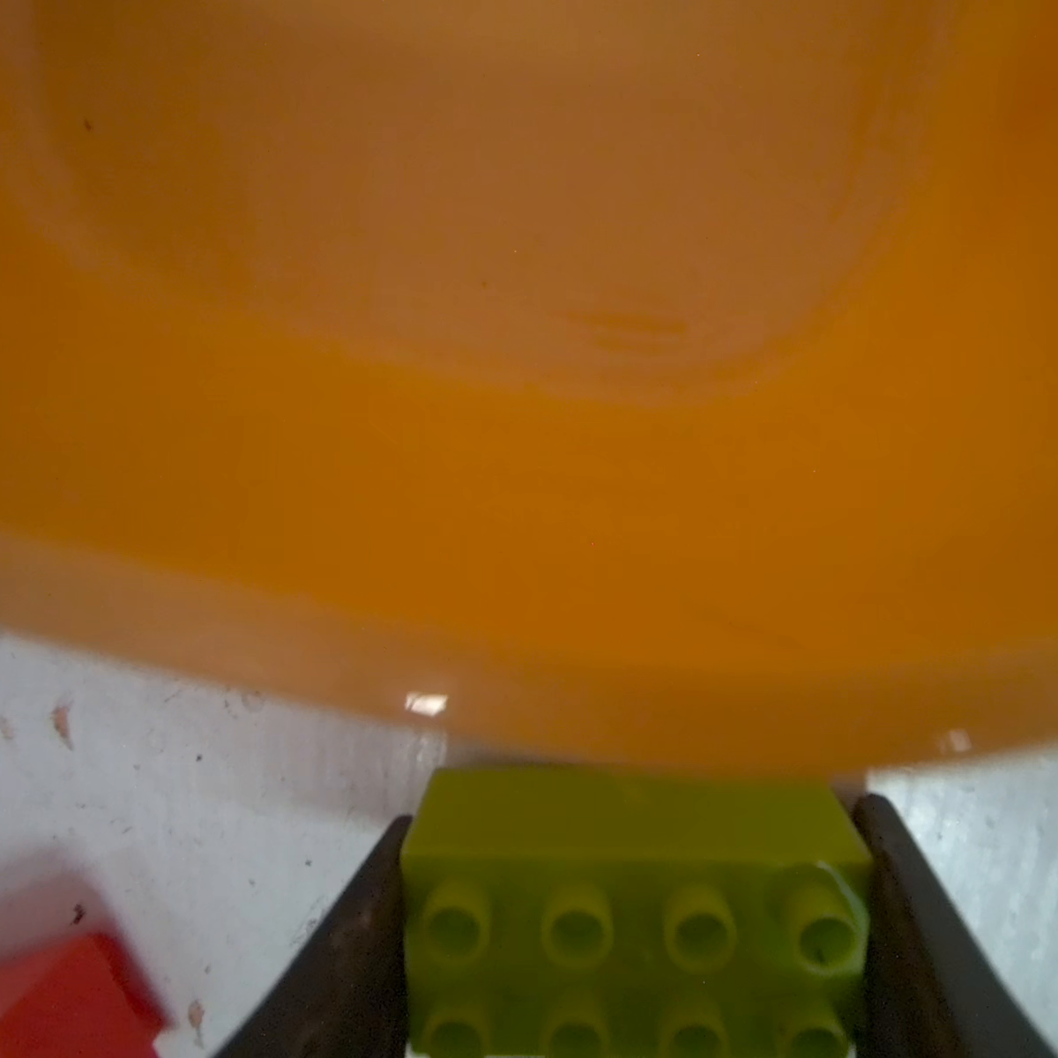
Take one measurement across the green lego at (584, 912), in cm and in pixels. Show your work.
Real span ~ 5.8 cm
Edges: (407, 912), (866, 912)
Span in pixels = 866 - 407 = 459 px
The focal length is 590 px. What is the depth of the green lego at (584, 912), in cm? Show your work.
Depth = focal length * real span / span in pixels = 590 * 5.8 / 459 = 7.5 cm
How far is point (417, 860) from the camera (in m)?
0.076
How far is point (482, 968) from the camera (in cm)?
7.5
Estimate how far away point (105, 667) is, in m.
0.109
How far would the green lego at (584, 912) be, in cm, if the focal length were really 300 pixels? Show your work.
Depth = focal length * real span / span in pixels = 300 * 5.8 / 459 = 3.8 cm
